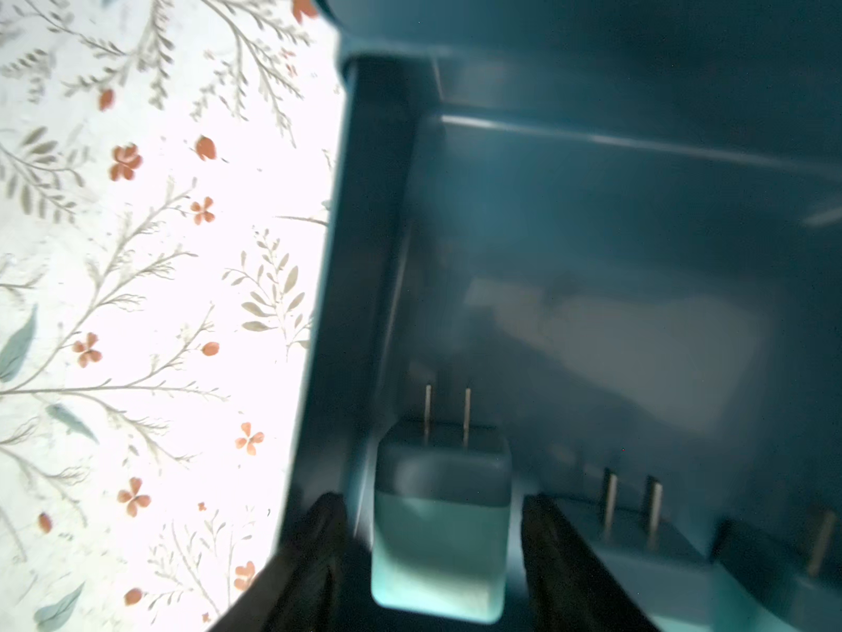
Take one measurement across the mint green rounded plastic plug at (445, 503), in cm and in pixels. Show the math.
Physical size: about 3.8 cm
Endpoints: (374, 499), (509, 508)
Size in pixels = sqrt((509 - 374)^2 + (508 - 499)^2) = 135 px
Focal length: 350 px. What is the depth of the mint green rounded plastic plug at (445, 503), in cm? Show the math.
Depth = focal length * physical size / size in pixels = 350 * 3.8 / 135 = 9.9 cm
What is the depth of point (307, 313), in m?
0.143
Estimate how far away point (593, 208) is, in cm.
12.4
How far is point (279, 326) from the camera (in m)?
0.144
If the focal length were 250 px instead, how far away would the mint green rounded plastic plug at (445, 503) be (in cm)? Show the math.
Depth = focal length * physical size / size in pixels = 250 * 3.8 / 135 = 7.0 cm
